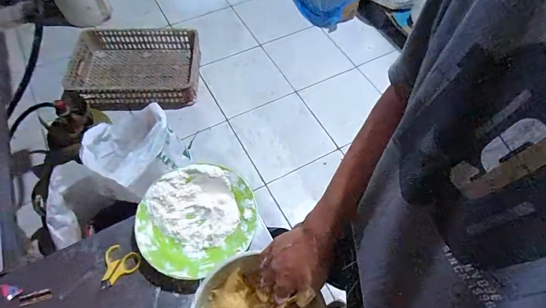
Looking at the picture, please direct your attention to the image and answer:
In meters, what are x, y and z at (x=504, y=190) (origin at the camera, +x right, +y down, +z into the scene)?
(0.170, 0.027, 0.238)

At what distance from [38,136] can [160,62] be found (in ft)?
2.26

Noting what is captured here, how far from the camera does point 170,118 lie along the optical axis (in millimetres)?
1590

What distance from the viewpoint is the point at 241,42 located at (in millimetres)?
2045

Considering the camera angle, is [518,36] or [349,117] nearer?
[518,36]

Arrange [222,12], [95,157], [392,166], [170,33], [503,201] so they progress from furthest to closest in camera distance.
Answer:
[222,12]
[170,33]
[95,157]
[392,166]
[503,201]

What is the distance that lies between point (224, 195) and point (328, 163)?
93.2 centimetres

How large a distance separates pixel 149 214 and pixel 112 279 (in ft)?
0.41

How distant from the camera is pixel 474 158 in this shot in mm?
259

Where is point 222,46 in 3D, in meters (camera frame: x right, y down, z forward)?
(-0.300, -0.639, 1.931)

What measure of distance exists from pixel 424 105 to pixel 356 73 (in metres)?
1.54

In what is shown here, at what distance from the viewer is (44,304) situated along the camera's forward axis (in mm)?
552

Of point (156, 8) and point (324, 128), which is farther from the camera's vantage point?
point (156, 8)

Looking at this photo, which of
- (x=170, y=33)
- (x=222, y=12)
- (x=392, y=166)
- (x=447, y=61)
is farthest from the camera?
(x=222, y=12)

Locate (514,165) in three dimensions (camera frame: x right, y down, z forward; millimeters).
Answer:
(170, 8, 228)

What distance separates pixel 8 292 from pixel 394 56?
1.91 meters

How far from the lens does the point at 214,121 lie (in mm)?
1653

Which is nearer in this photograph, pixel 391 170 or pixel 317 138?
pixel 391 170

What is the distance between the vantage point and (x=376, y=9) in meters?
1.91

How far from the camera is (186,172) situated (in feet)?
2.14

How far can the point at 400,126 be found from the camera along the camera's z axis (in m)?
0.32

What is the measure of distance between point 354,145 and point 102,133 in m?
1.00

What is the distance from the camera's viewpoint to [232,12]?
6.696ft
